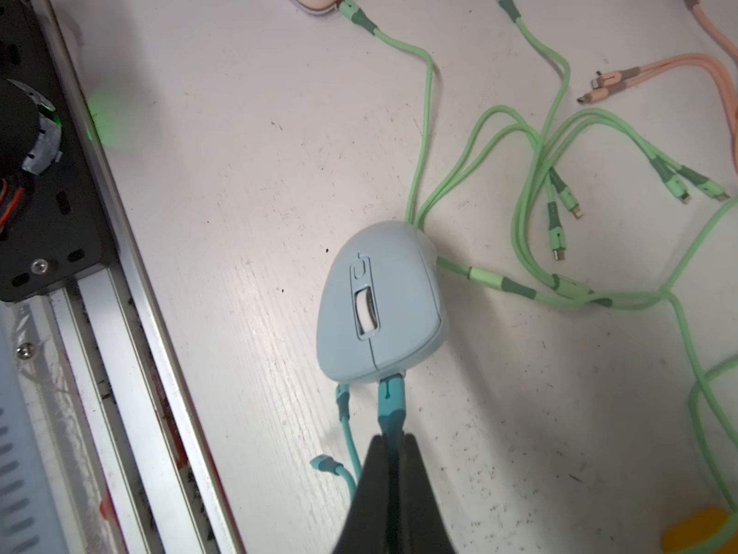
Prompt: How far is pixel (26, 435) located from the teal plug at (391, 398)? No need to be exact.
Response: Around 25 centimeters.

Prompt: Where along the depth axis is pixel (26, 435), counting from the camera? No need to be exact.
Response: Around 21 centimeters.

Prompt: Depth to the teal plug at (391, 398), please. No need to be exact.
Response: Around 11 centimeters.

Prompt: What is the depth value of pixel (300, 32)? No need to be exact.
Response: Around 24 centimeters.

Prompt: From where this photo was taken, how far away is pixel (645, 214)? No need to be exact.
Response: Around 21 centimeters.

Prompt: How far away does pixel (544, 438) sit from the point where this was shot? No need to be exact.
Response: Around 20 centimeters.

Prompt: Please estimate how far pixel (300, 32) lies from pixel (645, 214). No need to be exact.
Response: Around 29 centimeters.

